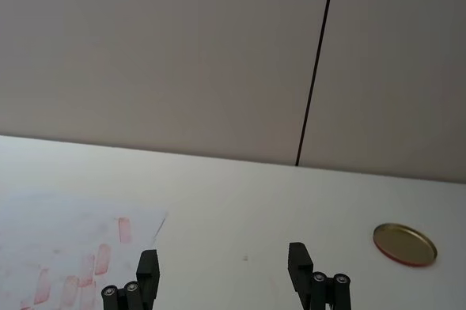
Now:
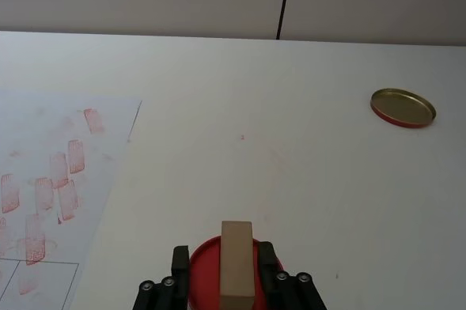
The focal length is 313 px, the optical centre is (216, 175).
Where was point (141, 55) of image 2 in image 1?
[175, 174]
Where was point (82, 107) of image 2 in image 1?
[118, 216]
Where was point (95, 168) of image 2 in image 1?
[115, 272]
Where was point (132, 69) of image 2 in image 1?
[165, 185]
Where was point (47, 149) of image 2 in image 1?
[82, 250]
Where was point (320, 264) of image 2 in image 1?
out of view
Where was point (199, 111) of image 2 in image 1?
[213, 229]
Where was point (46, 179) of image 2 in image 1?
[74, 278]
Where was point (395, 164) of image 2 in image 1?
[390, 303]
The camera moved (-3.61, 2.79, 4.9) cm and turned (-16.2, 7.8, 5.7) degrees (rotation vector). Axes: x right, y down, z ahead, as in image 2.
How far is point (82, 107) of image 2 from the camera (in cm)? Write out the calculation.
Match in image 1: (118, 216)
Lens distortion: small
Corrected for the turn = (118, 216) rotated by (16.2, -7.8, -5.7) degrees = (69, 139)
Shift in y = 139 - 107 = 32 px
Pixels from centre = 139 - 175 = -36 px
Depth = (focal length × move down - pixels from centre × move ahead) / shift = (313 × 2.79 - (-36) × 4.9) / 32 = (873.27 - (-176.4)) / 32 = 1049.67 / 32 = 32.8 cm
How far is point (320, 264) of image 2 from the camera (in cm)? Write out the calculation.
Match in image 1: out of view, so can't triangulate
Depth ≈ 22.0 cm
